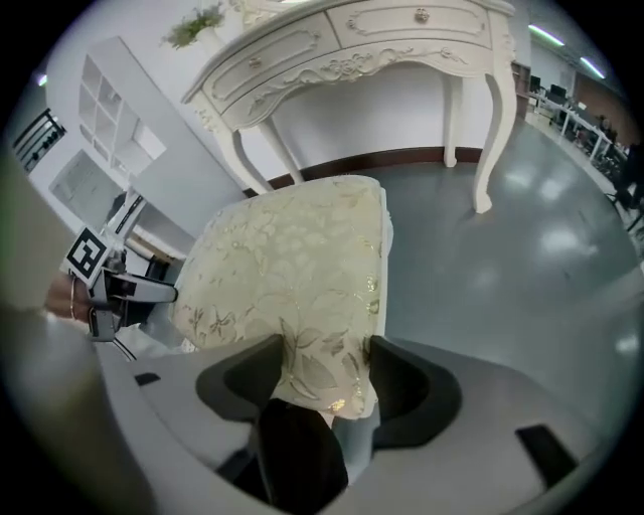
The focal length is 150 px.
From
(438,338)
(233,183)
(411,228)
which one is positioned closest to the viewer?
(438,338)

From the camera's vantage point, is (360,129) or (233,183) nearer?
(360,129)

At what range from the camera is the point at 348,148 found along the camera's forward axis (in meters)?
0.737

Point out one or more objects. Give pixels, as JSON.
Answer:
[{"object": "white carved table", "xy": [353, 49]}, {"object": "grey floor", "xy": [523, 262]}]

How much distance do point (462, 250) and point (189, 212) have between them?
4.690ft

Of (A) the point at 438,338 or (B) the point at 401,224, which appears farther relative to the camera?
(B) the point at 401,224

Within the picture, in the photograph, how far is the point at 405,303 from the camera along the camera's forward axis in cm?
47.8

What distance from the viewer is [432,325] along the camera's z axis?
1.347 ft

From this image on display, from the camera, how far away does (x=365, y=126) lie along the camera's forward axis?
0.603m

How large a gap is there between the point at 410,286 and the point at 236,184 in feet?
4.550

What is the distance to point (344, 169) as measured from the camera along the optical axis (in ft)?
2.870

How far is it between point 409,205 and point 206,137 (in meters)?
1.401

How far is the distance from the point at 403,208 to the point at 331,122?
1.848 feet

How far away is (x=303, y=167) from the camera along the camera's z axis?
90.7 cm

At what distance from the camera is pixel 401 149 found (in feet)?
2.162

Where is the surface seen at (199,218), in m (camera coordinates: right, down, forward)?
(-0.840, -0.281, 0.837)

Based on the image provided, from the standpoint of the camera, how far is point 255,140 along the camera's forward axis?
2.591 feet

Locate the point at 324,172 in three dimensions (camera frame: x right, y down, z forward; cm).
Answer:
(-0.3, -58.0, 92.2)
